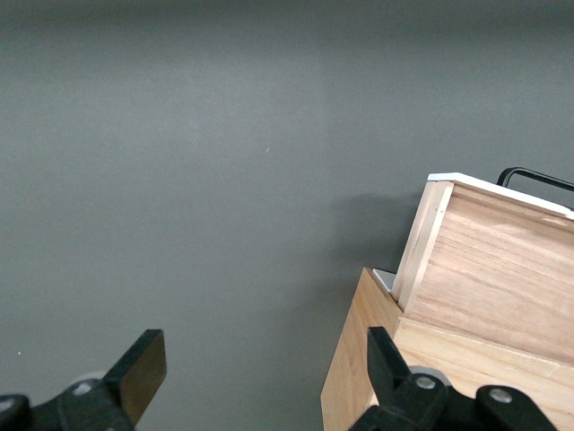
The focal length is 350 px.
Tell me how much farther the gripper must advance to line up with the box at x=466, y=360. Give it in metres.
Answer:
0.219
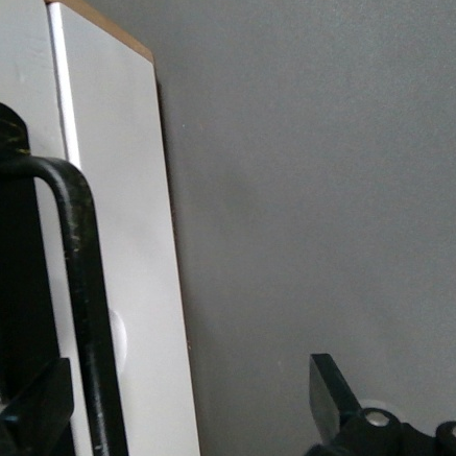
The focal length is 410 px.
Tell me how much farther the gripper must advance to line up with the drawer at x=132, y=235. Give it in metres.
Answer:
0.069
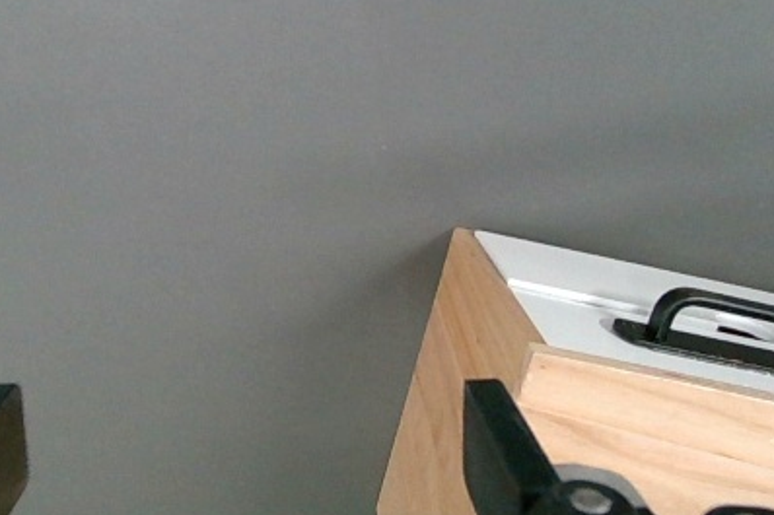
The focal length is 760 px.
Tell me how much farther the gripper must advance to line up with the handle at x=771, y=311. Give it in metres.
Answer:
0.259
